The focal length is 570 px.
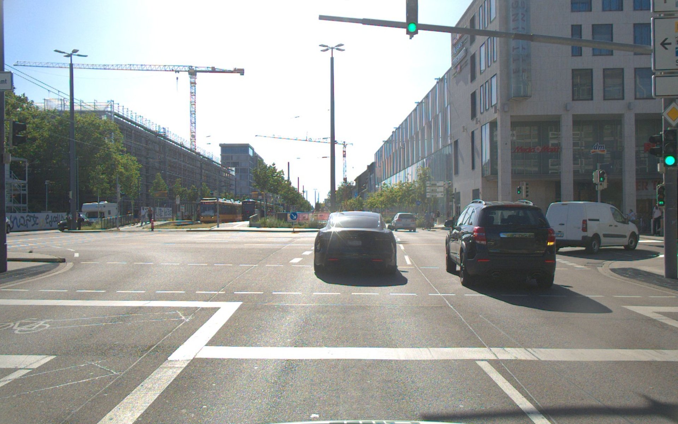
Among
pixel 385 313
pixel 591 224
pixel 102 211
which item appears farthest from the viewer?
pixel 102 211

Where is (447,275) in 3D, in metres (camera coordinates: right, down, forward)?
(2.43, 1.50, 13.47)

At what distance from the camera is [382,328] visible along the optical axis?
24.5ft

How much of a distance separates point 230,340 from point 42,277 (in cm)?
762

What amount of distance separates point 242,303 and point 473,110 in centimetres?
5082

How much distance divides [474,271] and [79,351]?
7382mm

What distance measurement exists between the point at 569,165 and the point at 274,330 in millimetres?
44785

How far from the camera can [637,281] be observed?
12.7 m

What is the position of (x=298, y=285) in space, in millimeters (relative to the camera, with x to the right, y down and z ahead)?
(-917, 1469, 11459)

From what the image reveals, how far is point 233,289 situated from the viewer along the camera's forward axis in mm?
10762

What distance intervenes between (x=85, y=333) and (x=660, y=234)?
28694mm

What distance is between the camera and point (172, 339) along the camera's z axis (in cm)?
684

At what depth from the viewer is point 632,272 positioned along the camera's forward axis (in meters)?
14.1

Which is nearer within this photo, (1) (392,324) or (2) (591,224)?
(1) (392,324)

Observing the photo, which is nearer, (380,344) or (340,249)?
(380,344)

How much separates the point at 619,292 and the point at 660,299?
2.70ft

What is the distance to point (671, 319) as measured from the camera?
27.1 feet

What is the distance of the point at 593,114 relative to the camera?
48.1 m

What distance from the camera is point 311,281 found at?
39.8 ft

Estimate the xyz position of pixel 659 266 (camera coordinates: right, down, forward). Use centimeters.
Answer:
(856, 149, 1550)

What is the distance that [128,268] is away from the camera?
14.1 m

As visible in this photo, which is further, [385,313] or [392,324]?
[385,313]

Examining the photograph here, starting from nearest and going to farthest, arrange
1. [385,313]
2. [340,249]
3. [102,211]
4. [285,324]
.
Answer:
[285,324] < [385,313] < [340,249] < [102,211]
